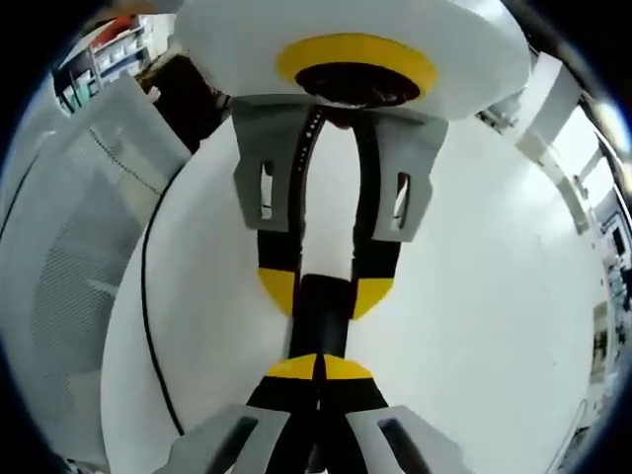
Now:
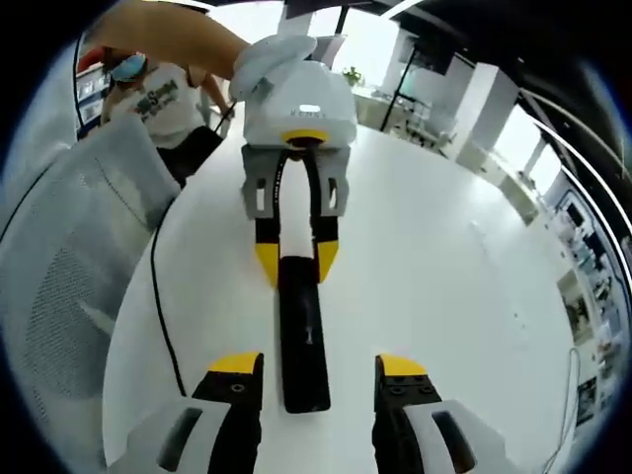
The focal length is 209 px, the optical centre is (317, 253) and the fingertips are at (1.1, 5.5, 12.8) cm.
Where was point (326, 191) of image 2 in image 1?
[390, 195]
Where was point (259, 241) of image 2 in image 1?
[262, 264]
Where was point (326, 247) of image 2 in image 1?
[373, 283]
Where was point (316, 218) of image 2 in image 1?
[364, 237]
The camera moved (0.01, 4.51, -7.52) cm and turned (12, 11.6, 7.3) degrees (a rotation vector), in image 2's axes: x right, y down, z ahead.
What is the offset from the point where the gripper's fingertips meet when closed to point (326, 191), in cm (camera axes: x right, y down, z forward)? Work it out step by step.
Same point in image 1: (390, 195)
Lens distortion: small
Corrected for the turn = (390, 195) rotated by (-12, -11.6, -7.3) degrees = (339, 236)
Shift in y = 236 − 191 = 45 px
Pixels from centre = 236 − 253 = -17 px
Depth = (focal length × move down − pixels from centre × move ahead) ÷ shift = (209 × 4.51 − (-17) × (-7.52)) ÷ 45 = (942.59 − 127.84) ÷ 45 = 814.75 ÷ 45 = 18.1 cm
Right of the camera ≈ 0.8 cm
Down from the camera ≈ -5.6 cm
From the fingertips = (right, down, depth) − fingertips = (0.8, -5.6, 18.1) − (1.1, 5.5, 12.8) = (-0.3, -11.1, 5.3) cm
Between the fingers? no
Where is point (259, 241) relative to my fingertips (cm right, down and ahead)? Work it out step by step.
Same point in image 1: (262, 264)
Lens distortion: small
Corrected for the turn = (262, 264) rotated by (-12, -11.6, -7.3) degrees = (215, 323)
Shift in y = 323 − 241 = 82 px
Pixels from centre = 323 − 253 = 70 px
Depth = (focal length × move down − pixels from centre × move ahead) ÷ shift = (209 × 4.51 − 70 × (-7.52)) ÷ 82 = (942.59 − (-526.4)) ÷ 82 = 1468.99 ÷ 82 = 17.9 cm
Right of the camera ≈ -5.1 cm
Down from the camera ≈ -1.1 cm
From the fingertips = (right, down, depth) − fingertips = (-5.1, -1.1, 17.9) − (1.1, 5.5, 12.8) = (-6.2, -6.6, 5.1) cm
Between the fingers? no
